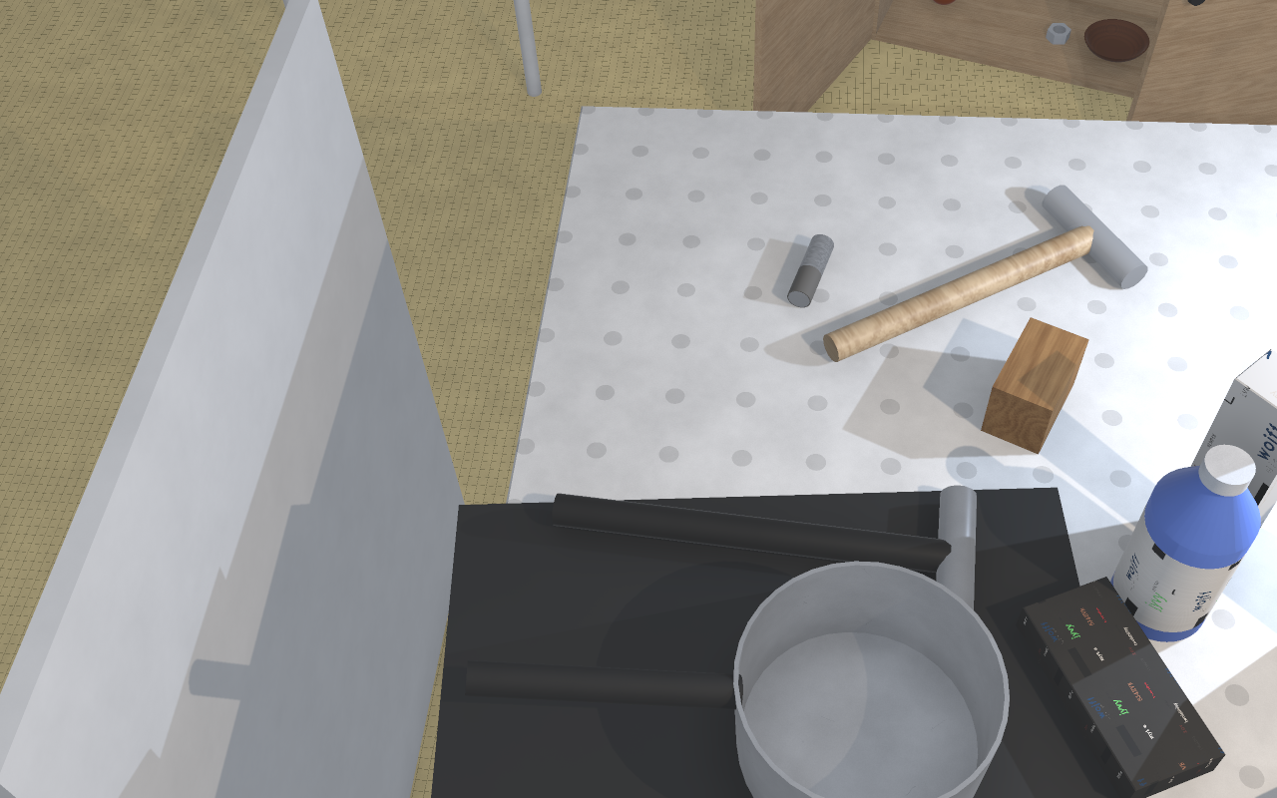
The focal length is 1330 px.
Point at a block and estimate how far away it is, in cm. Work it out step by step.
Pixel: (1034, 385)
Edges: (1005, 440), (1060, 329)
Apparent size = √((1060 − 1005)² + (440 − 329)²) = 124 px
Physical size ≈ 9.6 cm
Depth = focal length × physical size / apparent size = 1330 × 9.6 / 124 = 103.0 cm
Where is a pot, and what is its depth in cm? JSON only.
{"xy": [827, 687], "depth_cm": 92.3}
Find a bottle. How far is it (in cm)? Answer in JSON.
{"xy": [1188, 544], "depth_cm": 84.2}
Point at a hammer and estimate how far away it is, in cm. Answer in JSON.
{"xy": [999, 276], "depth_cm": 111.8}
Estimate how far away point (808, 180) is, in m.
1.23
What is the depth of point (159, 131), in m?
2.56
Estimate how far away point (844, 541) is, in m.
0.97
